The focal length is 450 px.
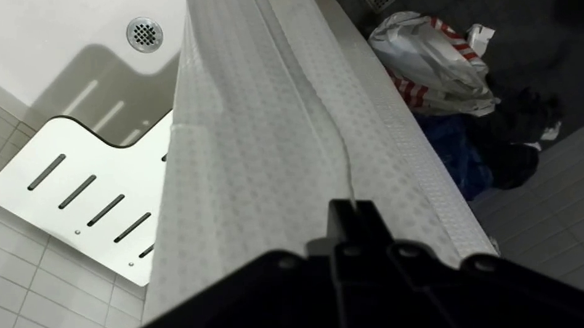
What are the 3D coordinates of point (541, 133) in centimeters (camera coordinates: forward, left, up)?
(180.4, -96.7, 11.8)

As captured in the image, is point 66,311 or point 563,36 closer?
point 66,311

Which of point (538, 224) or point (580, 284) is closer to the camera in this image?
point (580, 284)

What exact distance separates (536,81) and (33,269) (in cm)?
182.9

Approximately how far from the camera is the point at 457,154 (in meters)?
1.558

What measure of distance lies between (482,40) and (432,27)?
21.7 cm

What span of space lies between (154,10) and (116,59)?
214 millimetres

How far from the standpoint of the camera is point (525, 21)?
5.333ft

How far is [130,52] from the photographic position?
1.508 m

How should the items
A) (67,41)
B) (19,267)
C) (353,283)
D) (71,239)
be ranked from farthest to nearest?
(67,41), (71,239), (19,267), (353,283)

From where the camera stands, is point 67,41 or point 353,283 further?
point 67,41

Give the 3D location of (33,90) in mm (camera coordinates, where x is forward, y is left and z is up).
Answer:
(1512, 878, 249)

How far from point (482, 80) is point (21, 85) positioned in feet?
4.890

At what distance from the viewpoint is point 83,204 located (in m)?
1.206

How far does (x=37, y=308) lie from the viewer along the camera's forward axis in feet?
3.639

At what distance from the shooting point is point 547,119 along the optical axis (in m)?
1.815

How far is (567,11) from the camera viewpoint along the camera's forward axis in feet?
5.348

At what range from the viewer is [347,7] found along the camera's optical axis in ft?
4.984

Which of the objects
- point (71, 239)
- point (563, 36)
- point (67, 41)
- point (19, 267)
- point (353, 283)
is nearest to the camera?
point (353, 283)

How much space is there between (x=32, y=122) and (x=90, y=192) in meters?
0.526

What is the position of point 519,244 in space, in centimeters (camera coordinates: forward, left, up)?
(182.5, -90.2, -32.2)

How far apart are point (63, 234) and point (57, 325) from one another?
0.834ft

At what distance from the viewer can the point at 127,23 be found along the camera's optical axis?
1.458 m
